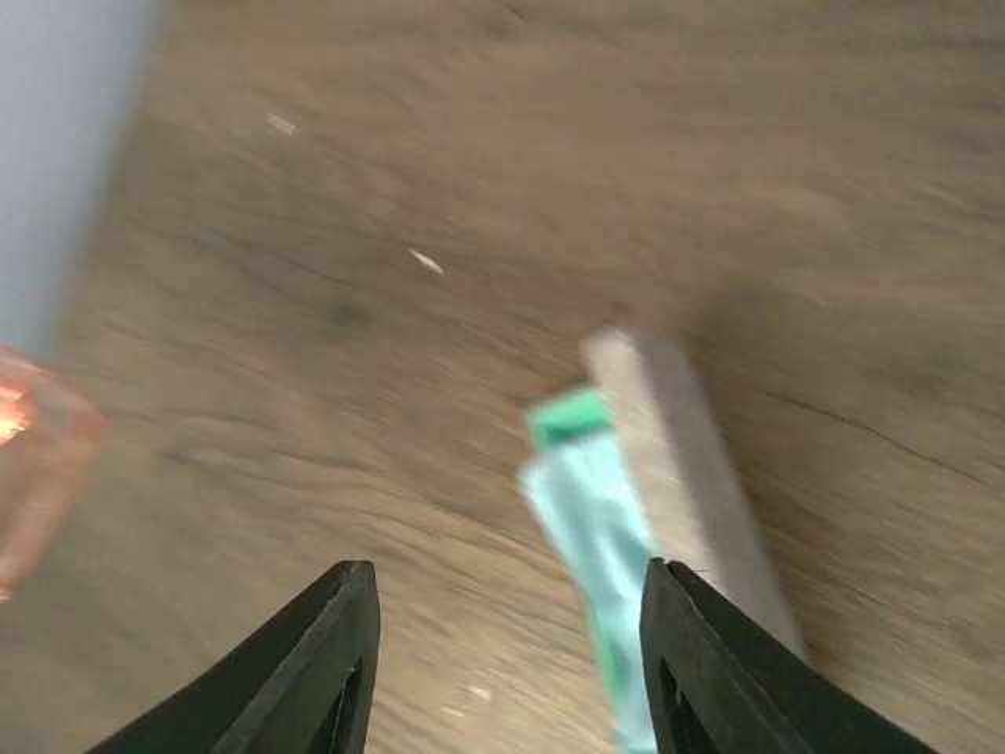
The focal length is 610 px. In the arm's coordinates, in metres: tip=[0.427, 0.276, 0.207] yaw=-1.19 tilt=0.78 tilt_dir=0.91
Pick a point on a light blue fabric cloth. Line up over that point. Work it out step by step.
Light blue fabric cloth: pixel (581, 495)
Spot straight below the gripper: (669, 555)
Offset right in the picture ≈ -0.053 m
Offset up in the picture ≈ 0.021 m
Picture right, in the arm's axes = (cos(yaw), sin(yaw)) = (cos(-1.19), sin(-1.19)) = (0.372, -0.928)
Picture up, in the arm's axes = (-sin(yaw), cos(yaw)) = (0.928, 0.372)
Move = offset right × picture right + offset up × picture up = -0.053 × (0.372, -0.928) + 0.021 × (0.928, 0.372) = (0.000, 0.057) m
Target = tip + move = (0.427, 0.276) + (0.000, 0.057) = (0.427, 0.333) m
Distance to move = √(0.000² + 0.057²) = 0.057 m
Lined up before moving (within 0.02 m)? 0.057 ≥ 0.02, so no
